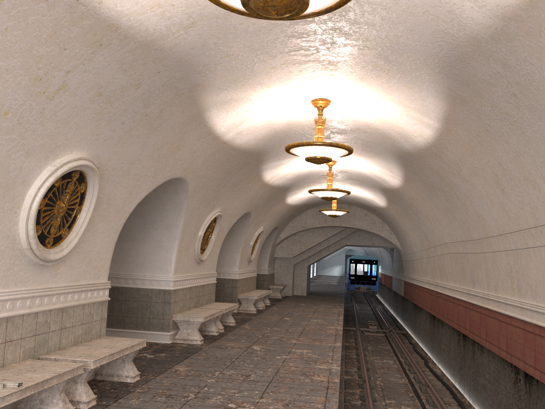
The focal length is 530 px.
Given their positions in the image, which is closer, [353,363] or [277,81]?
[277,81]

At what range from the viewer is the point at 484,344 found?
918 centimetres

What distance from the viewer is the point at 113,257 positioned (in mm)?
10020

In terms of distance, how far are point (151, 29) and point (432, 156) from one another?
5473 millimetres

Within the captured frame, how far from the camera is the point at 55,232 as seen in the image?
564cm

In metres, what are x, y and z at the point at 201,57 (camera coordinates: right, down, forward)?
(-0.75, -1.56, 5.66)

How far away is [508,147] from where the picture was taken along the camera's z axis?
19.5 feet

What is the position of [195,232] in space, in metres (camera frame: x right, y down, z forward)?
(-1.56, 0.57, 10.68)

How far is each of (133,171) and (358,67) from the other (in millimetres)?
3119

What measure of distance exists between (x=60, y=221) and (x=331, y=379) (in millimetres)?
4194

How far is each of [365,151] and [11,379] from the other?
807 centimetres

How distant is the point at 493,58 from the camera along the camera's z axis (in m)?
4.70

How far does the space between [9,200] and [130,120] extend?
5.41ft

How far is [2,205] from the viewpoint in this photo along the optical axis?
4.72 meters

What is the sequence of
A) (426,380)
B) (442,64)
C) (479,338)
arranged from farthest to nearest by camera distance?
1. (426,380)
2. (479,338)
3. (442,64)

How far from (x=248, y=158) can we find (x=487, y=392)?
601 cm

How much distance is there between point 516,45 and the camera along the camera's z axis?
4.29 m

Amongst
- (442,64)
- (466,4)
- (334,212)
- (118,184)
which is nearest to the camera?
(466,4)

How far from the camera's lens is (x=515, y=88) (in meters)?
4.85

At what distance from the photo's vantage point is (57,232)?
569cm

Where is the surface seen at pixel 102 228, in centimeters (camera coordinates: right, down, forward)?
(-216, 30, 671)

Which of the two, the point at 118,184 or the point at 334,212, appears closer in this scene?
the point at 118,184

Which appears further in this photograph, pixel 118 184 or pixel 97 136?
pixel 118 184
